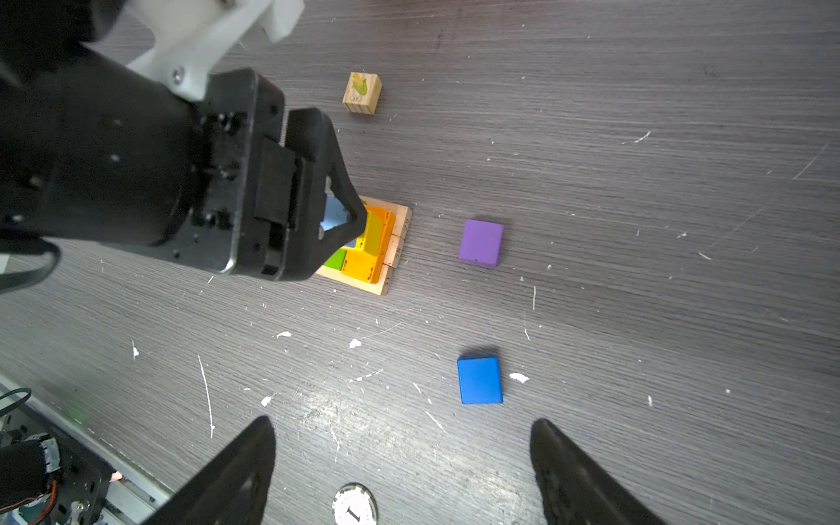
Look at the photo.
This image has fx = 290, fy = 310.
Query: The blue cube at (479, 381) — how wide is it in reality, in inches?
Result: About 1.2 in.
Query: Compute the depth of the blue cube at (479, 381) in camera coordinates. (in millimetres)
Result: The blue cube at (479, 381) sits about 215 mm away.
